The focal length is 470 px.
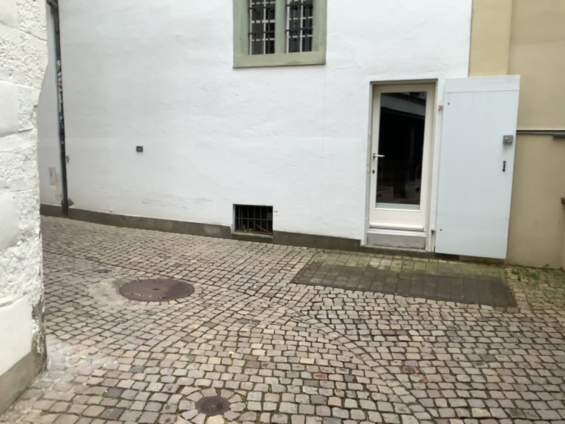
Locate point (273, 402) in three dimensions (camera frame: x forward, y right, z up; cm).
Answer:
(273, -2, -111)

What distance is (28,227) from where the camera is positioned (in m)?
2.74

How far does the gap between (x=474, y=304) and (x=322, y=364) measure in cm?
196

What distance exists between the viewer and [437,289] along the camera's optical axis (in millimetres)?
4910

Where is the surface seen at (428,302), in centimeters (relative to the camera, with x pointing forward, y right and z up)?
(448, 145, -87)

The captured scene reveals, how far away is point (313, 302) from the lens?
4.51 m

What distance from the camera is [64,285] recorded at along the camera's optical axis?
452 centimetres

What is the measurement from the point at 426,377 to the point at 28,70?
3.07 meters

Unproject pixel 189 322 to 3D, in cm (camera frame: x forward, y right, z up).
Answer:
(386, -73, -91)

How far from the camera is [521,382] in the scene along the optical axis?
9.91 feet

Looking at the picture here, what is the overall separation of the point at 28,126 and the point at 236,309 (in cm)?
234

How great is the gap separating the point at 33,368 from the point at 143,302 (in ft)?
4.76

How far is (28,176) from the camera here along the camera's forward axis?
272 centimetres

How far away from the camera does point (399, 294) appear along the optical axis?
15.7 feet

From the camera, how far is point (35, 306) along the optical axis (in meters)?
2.87

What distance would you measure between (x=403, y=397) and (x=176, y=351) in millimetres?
1569

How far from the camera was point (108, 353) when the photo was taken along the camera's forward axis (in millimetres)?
3195
